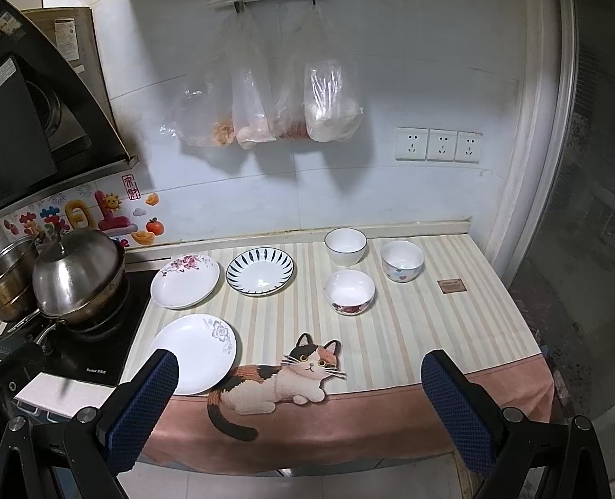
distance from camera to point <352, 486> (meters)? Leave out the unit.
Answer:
0.86
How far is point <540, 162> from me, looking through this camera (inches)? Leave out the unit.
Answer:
21
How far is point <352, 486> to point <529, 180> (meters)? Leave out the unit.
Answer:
1.21
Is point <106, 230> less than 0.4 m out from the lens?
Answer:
no
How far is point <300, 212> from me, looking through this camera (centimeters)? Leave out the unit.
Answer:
81
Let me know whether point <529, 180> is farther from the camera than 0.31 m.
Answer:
yes
